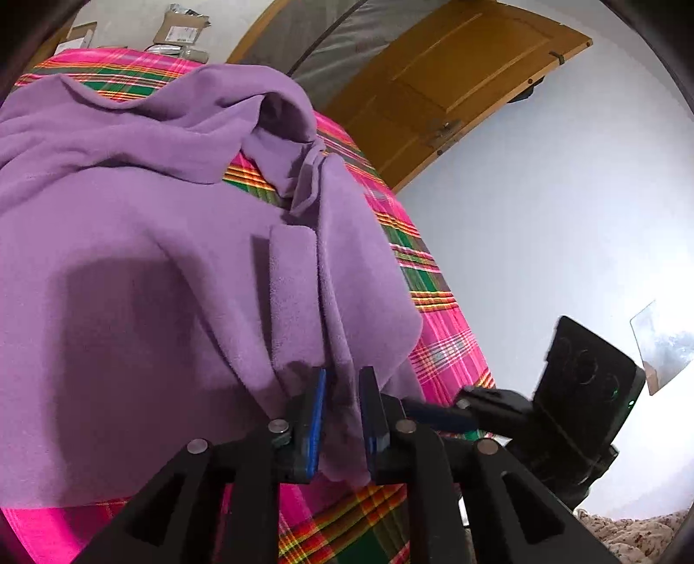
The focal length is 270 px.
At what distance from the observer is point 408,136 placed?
3.299ft

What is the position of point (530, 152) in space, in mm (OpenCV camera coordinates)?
(864, -707, 855)

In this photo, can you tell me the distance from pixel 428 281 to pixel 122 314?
14.36 inches

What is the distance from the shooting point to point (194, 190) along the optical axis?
0.530 ft

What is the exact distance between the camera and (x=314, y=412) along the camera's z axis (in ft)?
0.29

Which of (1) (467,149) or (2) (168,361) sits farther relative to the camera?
(1) (467,149)

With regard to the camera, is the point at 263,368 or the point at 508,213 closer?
the point at 263,368

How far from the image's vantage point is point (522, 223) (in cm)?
93.9

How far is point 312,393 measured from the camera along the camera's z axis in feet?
0.33

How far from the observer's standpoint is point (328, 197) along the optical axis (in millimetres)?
188

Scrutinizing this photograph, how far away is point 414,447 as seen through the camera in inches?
2.70

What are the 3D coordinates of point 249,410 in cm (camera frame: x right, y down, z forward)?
(-4.8, 5.3, 12.0)

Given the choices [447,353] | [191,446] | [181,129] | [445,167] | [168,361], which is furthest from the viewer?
[445,167]

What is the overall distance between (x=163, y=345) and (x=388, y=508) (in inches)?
6.59

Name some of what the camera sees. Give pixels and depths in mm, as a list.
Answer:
- plaid-covered bed [438, 343]: 300 mm
- rumpled purple garment [130, 260]: 110 mm

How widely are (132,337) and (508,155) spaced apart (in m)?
1.41

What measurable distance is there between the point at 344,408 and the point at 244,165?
0.24 metres

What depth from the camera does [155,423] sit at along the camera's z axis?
0.09m
